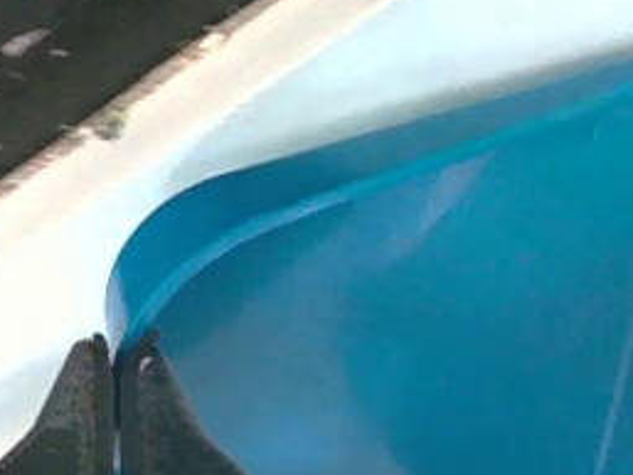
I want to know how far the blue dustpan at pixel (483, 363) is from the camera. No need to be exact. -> 8 inches from the camera.
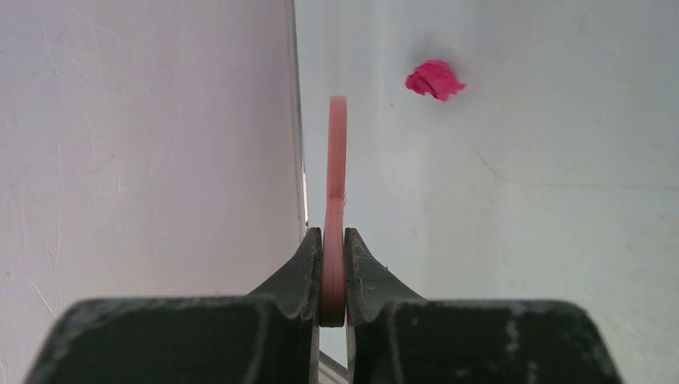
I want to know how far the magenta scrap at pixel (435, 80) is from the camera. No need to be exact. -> 11 inches from the camera.
